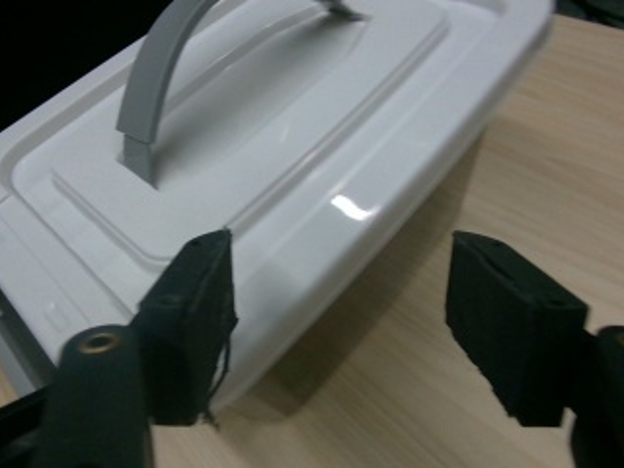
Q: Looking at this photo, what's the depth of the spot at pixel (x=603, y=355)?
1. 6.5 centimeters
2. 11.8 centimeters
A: 1.
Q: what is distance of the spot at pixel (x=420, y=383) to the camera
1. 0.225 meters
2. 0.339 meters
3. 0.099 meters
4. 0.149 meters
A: 1.
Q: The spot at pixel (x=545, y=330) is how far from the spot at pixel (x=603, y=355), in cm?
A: 0.8 centimeters
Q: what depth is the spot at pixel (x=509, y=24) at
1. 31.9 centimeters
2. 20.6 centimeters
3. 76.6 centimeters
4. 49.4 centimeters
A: 2.
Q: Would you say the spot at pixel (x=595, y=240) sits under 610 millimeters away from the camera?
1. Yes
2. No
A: 1.
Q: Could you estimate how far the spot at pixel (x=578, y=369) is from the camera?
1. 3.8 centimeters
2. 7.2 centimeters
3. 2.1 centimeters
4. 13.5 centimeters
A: 2.
